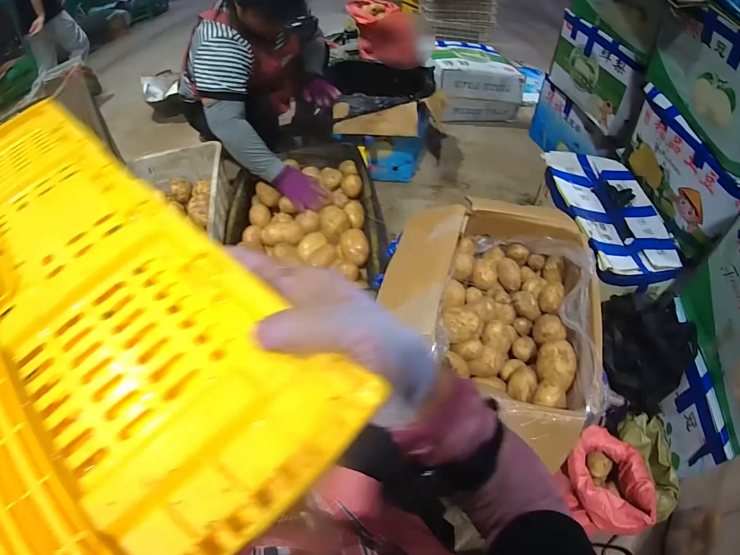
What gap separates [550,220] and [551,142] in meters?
0.97

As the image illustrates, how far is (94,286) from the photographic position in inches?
8.18

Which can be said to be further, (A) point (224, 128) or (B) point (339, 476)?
(A) point (224, 128)

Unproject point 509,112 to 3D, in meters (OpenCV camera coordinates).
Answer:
(0.725, -0.812, 1.666)

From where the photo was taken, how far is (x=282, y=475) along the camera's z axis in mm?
156

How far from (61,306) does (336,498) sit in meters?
0.41

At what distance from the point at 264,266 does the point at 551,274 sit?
798mm

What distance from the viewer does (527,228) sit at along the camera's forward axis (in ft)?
2.70

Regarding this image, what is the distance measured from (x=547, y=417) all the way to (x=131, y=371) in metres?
0.58

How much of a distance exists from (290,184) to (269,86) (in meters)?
0.36

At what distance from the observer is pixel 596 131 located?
4.122 feet

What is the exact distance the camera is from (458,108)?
5.275ft

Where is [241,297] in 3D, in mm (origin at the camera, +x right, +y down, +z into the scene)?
(-79, 13, 222)

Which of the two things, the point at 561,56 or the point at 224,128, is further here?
the point at 561,56

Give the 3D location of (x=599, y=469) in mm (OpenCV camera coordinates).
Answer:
(576, 450, 696)

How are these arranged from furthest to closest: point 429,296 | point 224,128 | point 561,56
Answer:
point 561,56, point 224,128, point 429,296

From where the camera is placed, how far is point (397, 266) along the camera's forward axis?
0.79m

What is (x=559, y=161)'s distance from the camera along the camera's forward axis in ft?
3.18

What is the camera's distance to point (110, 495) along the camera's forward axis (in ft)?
0.42

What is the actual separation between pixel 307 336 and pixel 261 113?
106.3 cm

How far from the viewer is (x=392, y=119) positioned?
1.16m

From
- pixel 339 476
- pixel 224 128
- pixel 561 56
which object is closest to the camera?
pixel 339 476

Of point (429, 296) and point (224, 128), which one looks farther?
point (224, 128)
